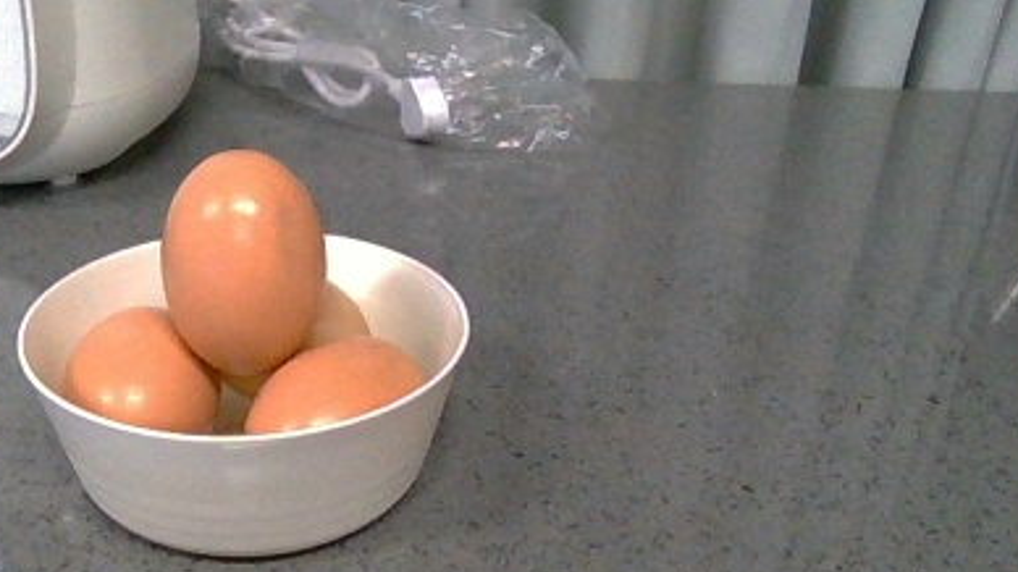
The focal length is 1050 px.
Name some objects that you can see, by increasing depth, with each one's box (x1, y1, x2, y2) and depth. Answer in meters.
1. white bowl: [18, 236, 470, 556], 0.246 m
2. brown egg: [160, 150, 325, 378], 0.260 m
3. brown egg: [244, 336, 425, 433], 0.263 m
4. brown egg: [66, 307, 218, 433], 0.274 m
5. brown egg: [223, 283, 370, 399], 0.304 m

